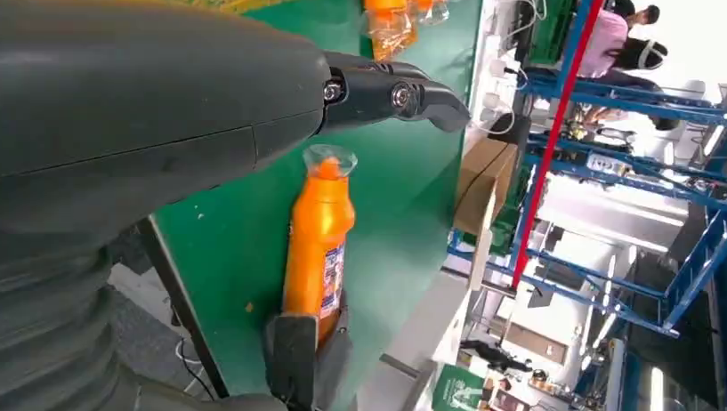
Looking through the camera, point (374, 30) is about 18.3 inches away.
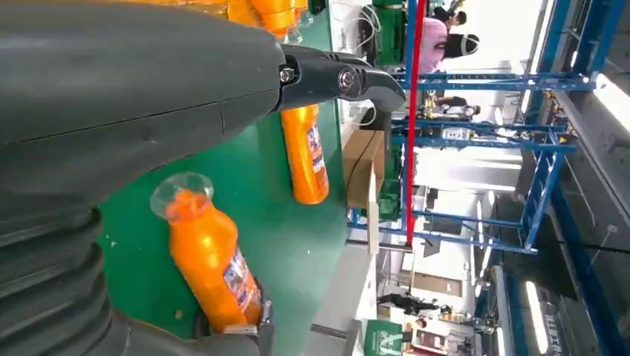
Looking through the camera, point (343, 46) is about 35.9 inches away.
